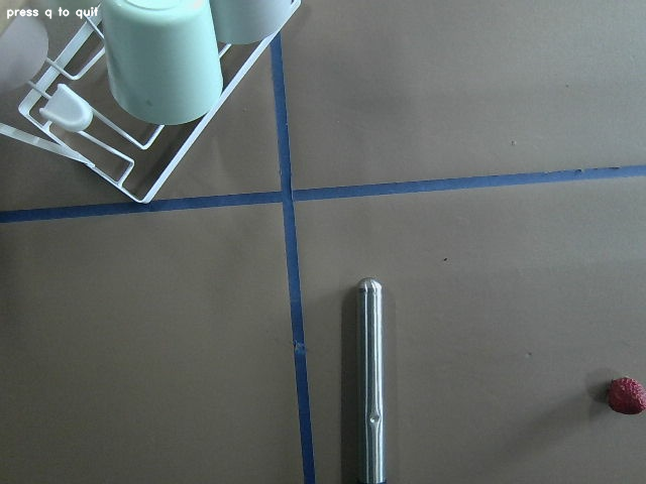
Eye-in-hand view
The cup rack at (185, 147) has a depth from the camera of 40.4 centimeters.
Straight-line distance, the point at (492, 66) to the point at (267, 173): 22.1 centimeters.
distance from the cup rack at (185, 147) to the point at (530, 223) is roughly 31.1 centimeters
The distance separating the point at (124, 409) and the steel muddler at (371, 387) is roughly 21.5 centimeters.
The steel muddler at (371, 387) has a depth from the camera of 39.9 centimeters.
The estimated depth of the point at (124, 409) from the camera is 40.6 centimeters.
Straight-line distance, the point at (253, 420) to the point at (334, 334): 10.4 centimeters.
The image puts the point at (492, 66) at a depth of 41.8 centimeters.
